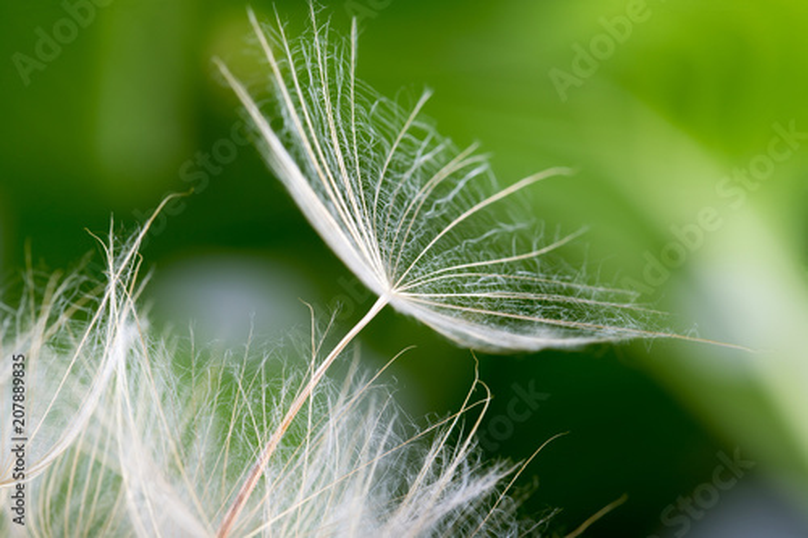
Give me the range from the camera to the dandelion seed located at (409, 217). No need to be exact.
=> 7cm
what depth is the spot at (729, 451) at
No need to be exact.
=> 9cm
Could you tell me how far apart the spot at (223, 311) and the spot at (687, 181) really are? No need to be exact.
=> 3cm
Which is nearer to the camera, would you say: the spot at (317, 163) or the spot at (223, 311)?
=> the spot at (317, 163)
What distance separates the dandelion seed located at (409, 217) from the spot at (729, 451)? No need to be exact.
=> 4cm
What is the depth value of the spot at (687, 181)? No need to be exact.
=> 9cm
